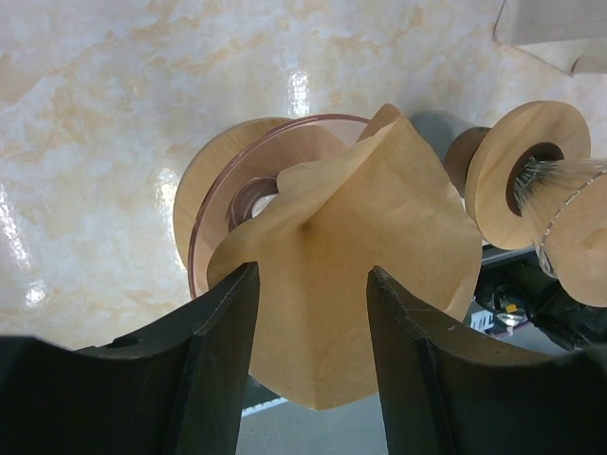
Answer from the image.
distance from camera to the tan paper coffee filter near (379, 228) = 0.161 m
the spot at pixel (205, 297) or the spot at pixel (228, 36) in front = the spot at pixel (205, 297)
point-to-point distance the spot at pixel (404, 261)–the tan paper coffee filter near (379, 228) = 0.017 m
